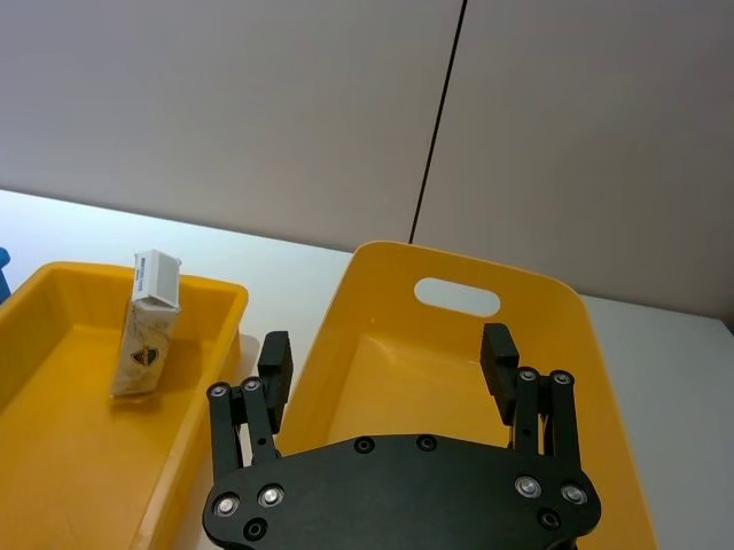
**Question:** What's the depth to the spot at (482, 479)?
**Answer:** Somewhere near 0.111 meters.

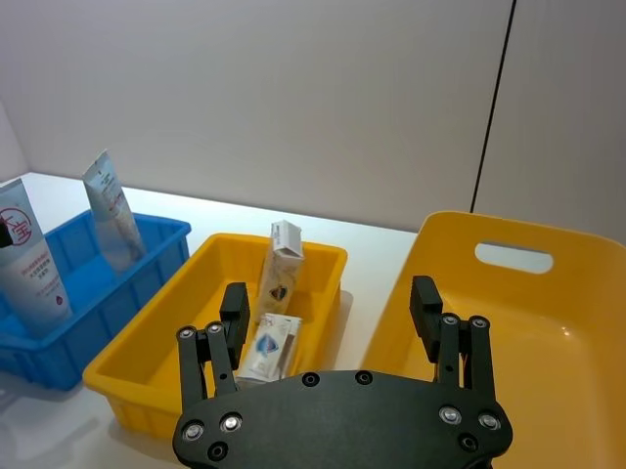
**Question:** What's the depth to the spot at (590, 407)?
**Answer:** Somewhere near 0.355 meters.

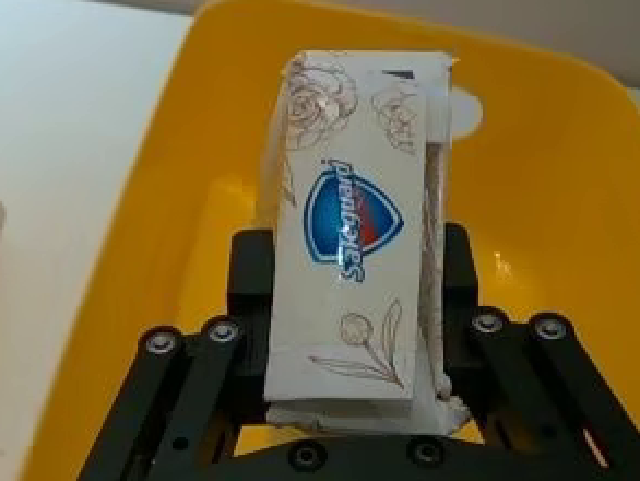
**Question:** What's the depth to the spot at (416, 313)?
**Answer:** Somewhere near 0.149 meters.

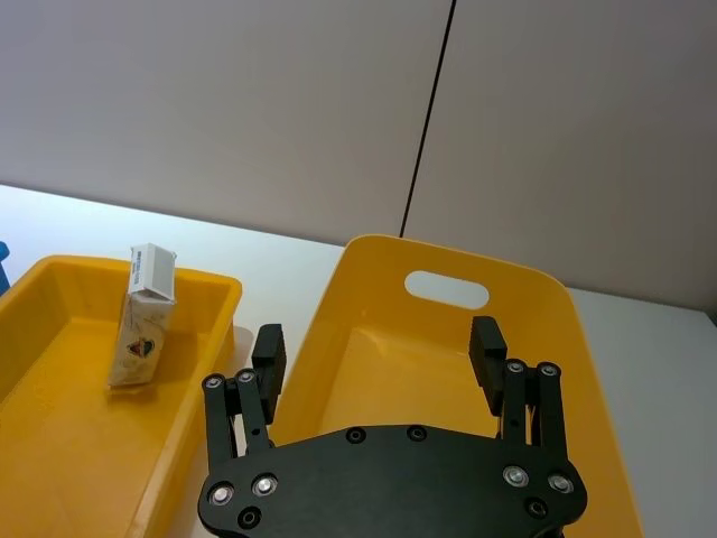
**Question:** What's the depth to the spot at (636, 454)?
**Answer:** Somewhere near 0.409 meters.

